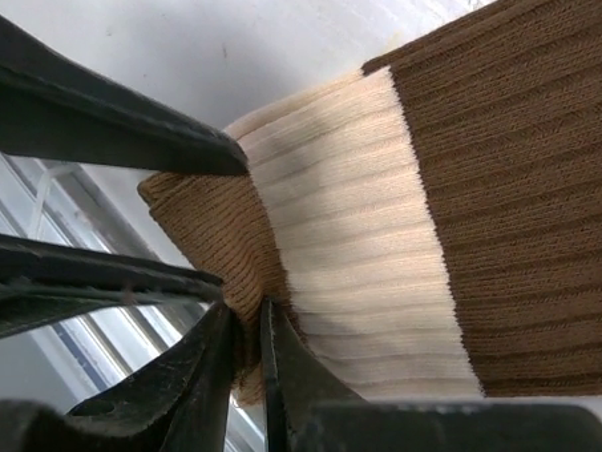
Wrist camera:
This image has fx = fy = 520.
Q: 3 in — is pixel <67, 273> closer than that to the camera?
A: no
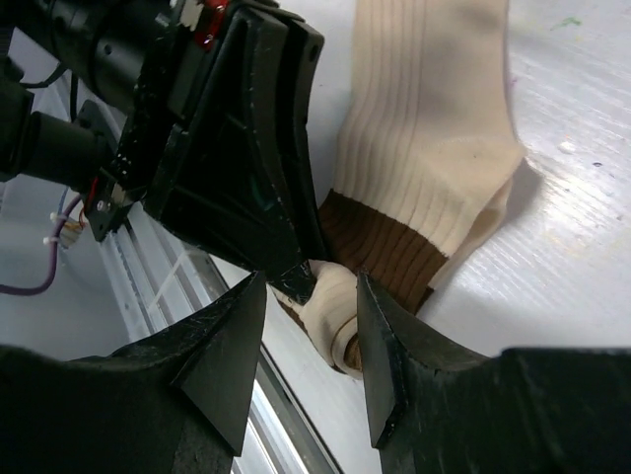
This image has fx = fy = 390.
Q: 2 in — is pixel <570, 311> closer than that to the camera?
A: no
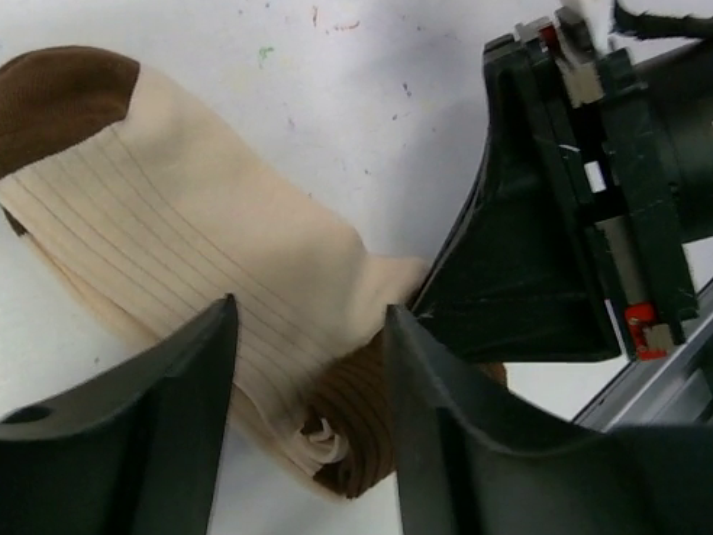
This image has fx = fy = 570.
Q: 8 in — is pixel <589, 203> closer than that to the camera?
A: yes
